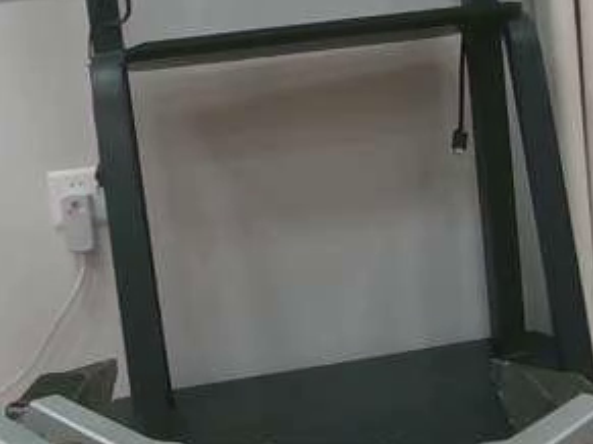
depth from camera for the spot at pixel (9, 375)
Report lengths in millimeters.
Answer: 1222mm
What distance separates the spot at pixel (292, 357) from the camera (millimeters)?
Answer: 1266mm
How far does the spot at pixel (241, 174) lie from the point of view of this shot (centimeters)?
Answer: 121.2cm
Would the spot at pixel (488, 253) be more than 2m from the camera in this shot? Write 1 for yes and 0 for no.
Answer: 0
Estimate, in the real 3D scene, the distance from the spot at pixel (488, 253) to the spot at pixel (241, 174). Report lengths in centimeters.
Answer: 38.4cm
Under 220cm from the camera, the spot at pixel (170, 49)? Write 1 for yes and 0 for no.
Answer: 1
